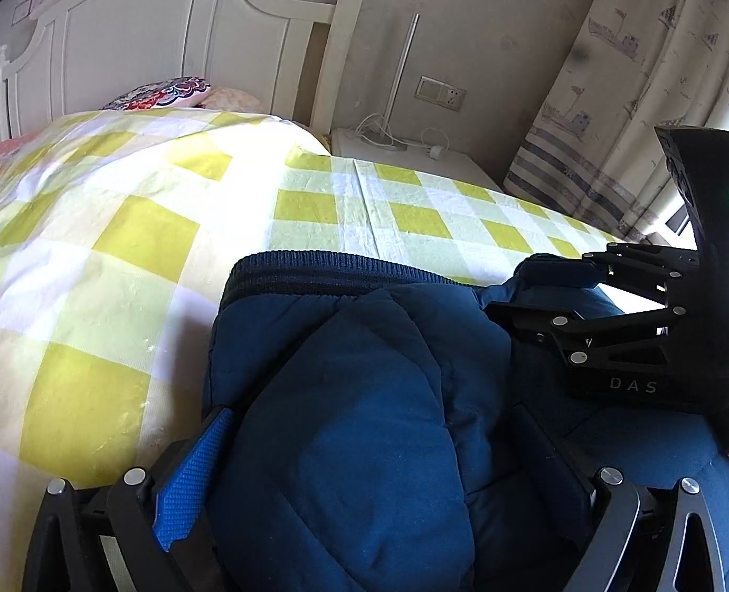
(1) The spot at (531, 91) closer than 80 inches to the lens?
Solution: yes
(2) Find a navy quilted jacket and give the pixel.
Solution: (370, 445)
